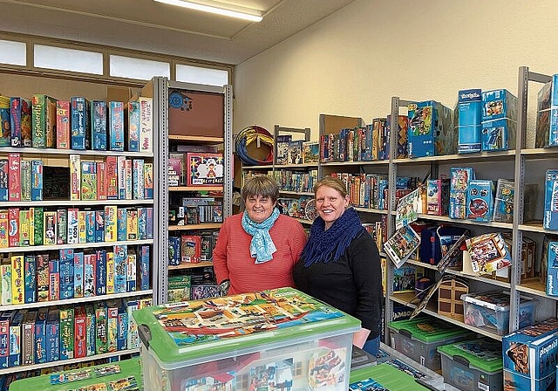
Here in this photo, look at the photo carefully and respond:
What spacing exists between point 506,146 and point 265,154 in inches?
126

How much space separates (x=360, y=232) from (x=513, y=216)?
96cm

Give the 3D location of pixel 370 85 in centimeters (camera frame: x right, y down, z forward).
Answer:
(87, -105, 410)

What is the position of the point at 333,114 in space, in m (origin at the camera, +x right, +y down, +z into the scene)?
(0.58, -0.86, 4.62)

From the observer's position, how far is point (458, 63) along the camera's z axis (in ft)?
10.5

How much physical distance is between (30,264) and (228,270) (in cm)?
119

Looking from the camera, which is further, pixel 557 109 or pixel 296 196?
pixel 296 196

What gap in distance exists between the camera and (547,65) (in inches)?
103

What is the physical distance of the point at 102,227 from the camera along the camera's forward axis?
2.70 metres

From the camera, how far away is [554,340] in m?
2.23

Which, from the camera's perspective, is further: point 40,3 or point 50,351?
point 40,3

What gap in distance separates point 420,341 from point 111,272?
211cm

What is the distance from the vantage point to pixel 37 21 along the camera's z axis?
16.8 ft

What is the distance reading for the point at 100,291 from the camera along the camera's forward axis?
8.91 feet

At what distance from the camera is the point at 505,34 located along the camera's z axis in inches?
113

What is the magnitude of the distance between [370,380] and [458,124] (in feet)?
6.03

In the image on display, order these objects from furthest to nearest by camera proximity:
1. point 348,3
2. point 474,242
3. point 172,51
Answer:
point 172,51 > point 348,3 > point 474,242

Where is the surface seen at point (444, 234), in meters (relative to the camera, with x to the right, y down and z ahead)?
(1.10, 0.26, 2.88)

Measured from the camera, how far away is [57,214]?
8.48 feet

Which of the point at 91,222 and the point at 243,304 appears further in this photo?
the point at 91,222

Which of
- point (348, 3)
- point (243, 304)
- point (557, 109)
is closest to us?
point (243, 304)

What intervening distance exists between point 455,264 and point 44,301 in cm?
257

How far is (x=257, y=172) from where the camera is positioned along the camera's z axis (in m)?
5.50
